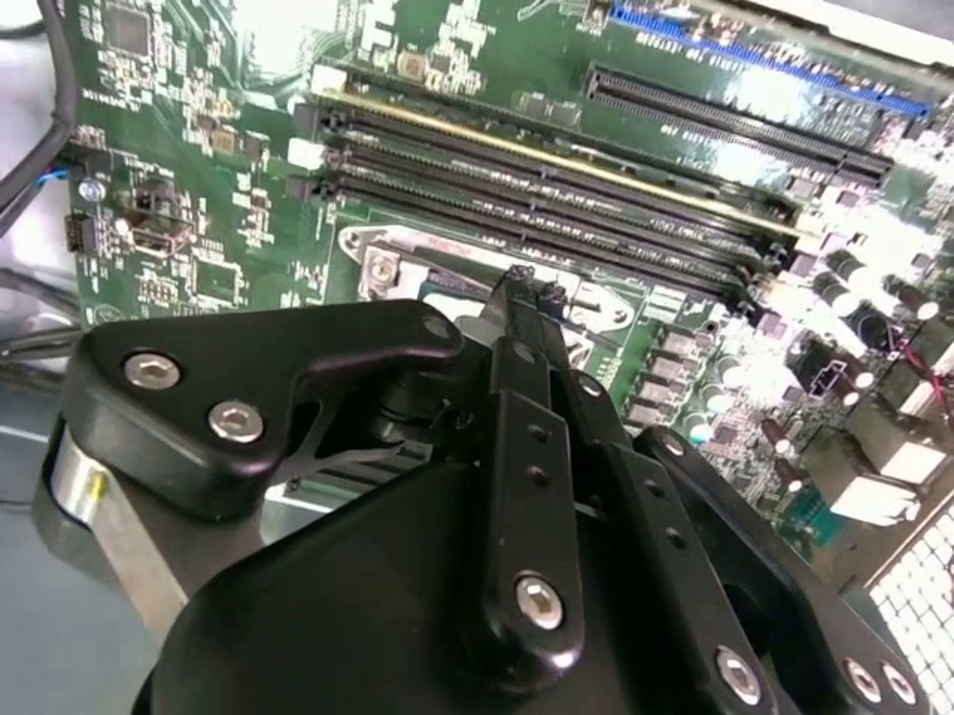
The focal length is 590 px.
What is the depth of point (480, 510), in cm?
7.5
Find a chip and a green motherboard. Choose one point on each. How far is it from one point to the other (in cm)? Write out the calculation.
Chip: pixel (127, 26), depth ~ 16.9 cm
Green motherboard: pixel (687, 163), depth ~ 17.7 cm
Gap across the image ~ 16.9 cm
Depth gap = 17.7 - 16.9 = 0.8 cm
Distance = sqrt(gap across the image**2 + depth gap**2) = sqrt(16.9**2 + 0.8**2) = 16.9 cm
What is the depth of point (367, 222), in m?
0.194
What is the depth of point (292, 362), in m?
0.086
